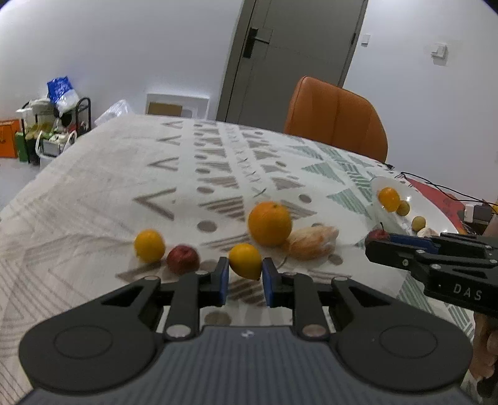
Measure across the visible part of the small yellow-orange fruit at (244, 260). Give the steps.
True span ~ 2.3 cm
Edges: (242, 277), (247, 243)
Span in pixels = sqrt((247 - 242)**2 + (277 - 243)**2) = 34 px
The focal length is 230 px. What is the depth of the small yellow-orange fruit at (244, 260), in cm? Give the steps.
Distance from the camera = focal length * true span / span in pixels = 230 * 2.3 / 34 = 15.6 cm
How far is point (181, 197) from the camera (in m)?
0.23
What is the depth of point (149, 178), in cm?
24.4
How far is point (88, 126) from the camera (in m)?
1.38
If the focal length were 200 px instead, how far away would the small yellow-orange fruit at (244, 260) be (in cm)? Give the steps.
Distance from the camera = focal length * true span / span in pixels = 200 * 2.3 / 34 = 13.5 cm
